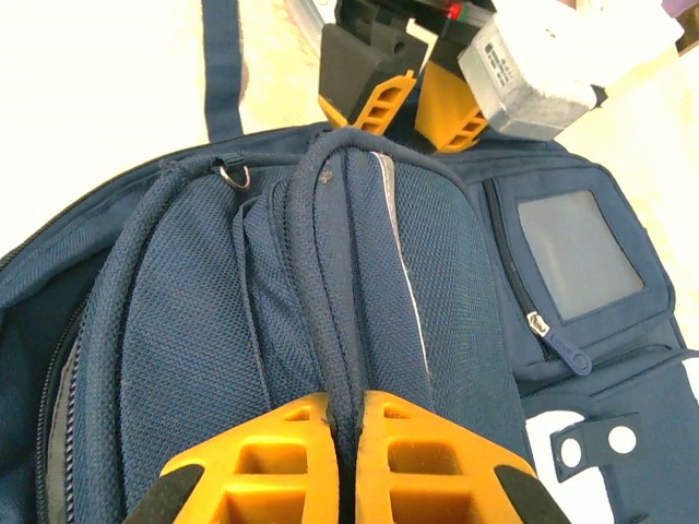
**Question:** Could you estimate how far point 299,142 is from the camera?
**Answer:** 21.5 centimeters

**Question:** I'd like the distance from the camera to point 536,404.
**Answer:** 23.0 centimeters

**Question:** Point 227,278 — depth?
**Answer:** 10.9 centimeters

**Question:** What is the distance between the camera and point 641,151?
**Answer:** 44.2 centimeters

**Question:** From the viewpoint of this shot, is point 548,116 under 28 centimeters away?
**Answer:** yep

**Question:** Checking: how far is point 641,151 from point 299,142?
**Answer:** 40.4 centimeters

